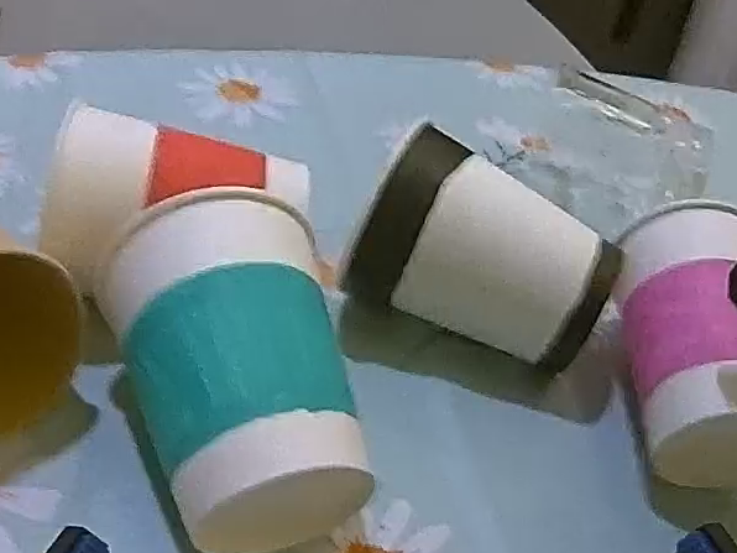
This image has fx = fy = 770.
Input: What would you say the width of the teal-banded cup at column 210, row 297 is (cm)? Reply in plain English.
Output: It measures about 5.9 cm.
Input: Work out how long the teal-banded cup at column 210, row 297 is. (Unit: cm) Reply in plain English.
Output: About 10.6 cm.
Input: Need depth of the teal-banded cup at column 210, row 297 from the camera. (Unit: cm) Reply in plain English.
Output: It's roughly 20.5 cm from the lens.
